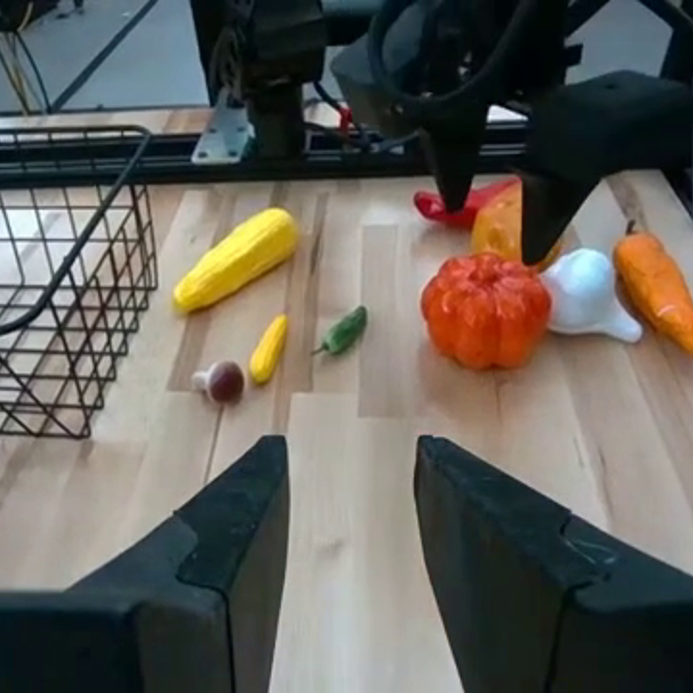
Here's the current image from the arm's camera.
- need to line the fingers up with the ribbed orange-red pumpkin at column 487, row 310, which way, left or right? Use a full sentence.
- The lateral correction needed for the ribbed orange-red pumpkin at column 487, row 310 is to the right.
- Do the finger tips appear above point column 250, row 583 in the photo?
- Yes.
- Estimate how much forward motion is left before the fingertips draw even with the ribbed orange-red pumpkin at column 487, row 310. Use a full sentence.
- Ignoring sideways offset, the ribbed orange-red pumpkin at column 487, row 310 is ahead of the fingertips along the approach axis by 0.271 meters.
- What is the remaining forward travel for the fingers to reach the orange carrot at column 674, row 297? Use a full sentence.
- To be level with the orange carrot at column 674, row 297, the gripper must still advance 0.297 meters.
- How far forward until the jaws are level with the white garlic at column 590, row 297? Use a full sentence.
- Measured along the approach axis, the fingertips are short of the white garlic at column 590, row 297 by 0.294 meters.
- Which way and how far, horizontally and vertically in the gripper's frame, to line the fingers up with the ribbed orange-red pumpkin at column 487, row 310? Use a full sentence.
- The sideways and vertical offset from the gripper's axis to the ribbed orange-red pumpkin at column 487, row 310 is 0.106 meters right and 0.051 meters down.
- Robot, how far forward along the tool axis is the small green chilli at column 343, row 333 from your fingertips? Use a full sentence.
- Looking down the gripper's axis, the fingertips are behind the small green chilli at column 343, row 333 by 0.316 meters.
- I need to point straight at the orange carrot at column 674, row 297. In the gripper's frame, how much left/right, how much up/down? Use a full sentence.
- To center the orange carrot at column 674, row 297 on the tool axis, the gripper moves 0.236 meters right and 0.049 meters down.
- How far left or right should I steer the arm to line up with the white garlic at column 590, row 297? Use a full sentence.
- Lining my fingers up with the white garlic at column 590, row 297 takes a sideways move of 0.179 meters right.
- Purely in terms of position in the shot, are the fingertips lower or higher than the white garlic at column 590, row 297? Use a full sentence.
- In the shot, the fingertips appear lower than the white garlic at column 590, row 297.
